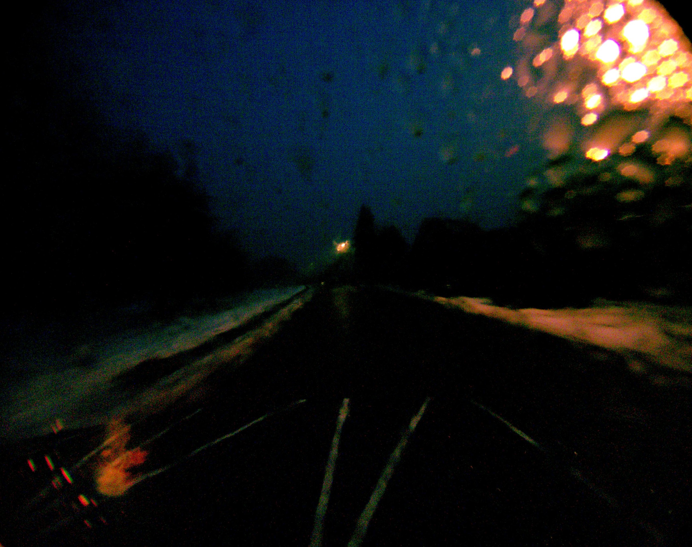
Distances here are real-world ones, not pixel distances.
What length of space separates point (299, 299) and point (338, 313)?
593cm

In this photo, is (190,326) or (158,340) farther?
(190,326)

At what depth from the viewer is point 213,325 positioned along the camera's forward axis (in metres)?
7.98

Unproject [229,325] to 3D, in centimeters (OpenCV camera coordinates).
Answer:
(-385, 160, 792)

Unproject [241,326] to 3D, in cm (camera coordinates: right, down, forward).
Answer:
(-352, 167, 805)

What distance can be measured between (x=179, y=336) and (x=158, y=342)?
58cm

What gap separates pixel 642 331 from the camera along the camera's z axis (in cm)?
633

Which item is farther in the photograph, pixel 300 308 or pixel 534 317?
pixel 300 308

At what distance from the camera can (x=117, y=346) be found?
23.0ft

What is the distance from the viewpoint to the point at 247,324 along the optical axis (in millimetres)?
8528

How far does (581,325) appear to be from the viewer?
6943 mm

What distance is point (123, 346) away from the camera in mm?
6649

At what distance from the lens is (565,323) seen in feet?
23.6

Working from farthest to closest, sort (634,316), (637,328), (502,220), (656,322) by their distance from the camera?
(634,316), (656,322), (637,328), (502,220)

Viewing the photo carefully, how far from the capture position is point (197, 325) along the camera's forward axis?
835 cm

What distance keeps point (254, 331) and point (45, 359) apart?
551cm

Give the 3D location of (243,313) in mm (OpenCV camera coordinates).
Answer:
(-4277, 1541, 9975)

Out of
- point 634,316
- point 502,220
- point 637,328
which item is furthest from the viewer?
point 634,316

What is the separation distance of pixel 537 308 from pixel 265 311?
10.8 m

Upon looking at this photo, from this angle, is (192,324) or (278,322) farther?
(192,324)

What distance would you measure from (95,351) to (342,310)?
837 cm

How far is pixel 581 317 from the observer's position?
8.33 meters

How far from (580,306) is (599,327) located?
9.62 ft
